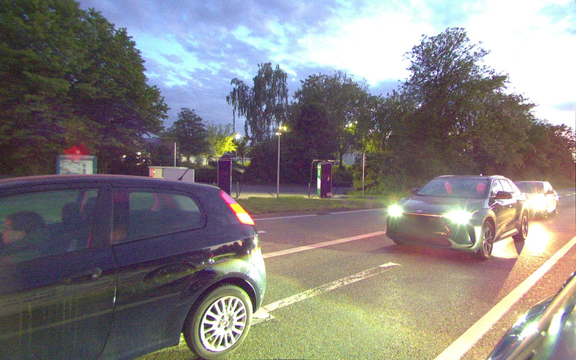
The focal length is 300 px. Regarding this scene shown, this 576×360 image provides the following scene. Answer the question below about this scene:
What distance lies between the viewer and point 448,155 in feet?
97.8

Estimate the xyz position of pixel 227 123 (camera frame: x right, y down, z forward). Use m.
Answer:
(-13.40, -12.07, 70.71)

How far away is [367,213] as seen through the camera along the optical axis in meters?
12.6

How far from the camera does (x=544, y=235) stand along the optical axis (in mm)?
7947

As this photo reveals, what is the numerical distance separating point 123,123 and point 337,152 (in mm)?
30606

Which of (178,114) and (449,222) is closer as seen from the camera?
(449,222)

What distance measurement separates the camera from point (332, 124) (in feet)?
127

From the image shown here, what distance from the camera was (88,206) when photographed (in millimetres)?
2056

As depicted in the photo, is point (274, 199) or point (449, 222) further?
point (274, 199)

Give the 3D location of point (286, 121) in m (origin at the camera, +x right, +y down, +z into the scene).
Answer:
(0.29, -6.00, 33.39)

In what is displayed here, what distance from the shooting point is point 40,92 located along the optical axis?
16.0m

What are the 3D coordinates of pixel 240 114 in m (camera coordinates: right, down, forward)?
(-5.07, -6.95, 34.85)

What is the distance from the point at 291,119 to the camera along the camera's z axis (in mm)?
37044

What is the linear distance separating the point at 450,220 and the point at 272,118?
1127 inches

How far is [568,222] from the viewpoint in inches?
406

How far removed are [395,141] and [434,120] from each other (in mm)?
22524

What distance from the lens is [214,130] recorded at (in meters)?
72.9

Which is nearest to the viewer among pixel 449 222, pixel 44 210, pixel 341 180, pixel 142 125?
pixel 44 210

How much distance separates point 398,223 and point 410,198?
92 cm

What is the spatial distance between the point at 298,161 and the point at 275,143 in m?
3.69

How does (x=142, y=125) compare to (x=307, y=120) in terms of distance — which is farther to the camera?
(x=307, y=120)

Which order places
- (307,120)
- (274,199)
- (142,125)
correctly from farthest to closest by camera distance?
(307,120), (142,125), (274,199)

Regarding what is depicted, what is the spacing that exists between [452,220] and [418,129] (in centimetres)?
3011
